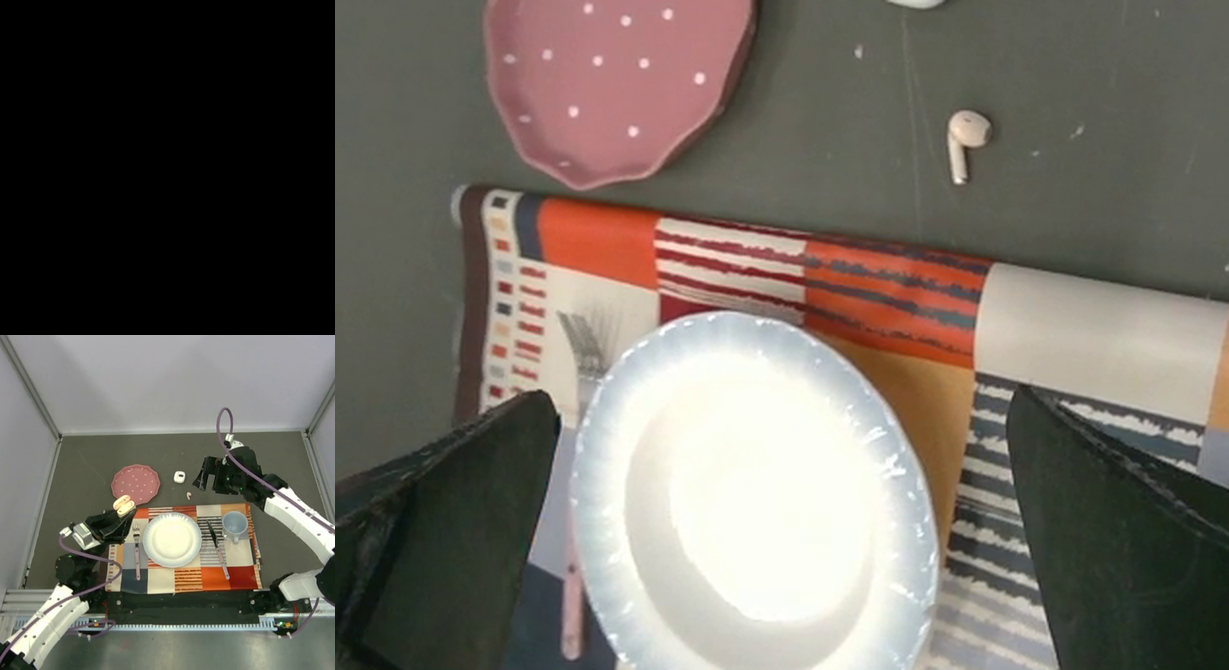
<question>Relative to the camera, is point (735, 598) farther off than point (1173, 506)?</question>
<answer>yes</answer>
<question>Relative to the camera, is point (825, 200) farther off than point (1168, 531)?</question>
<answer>yes</answer>
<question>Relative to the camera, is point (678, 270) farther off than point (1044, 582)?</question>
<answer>yes</answer>
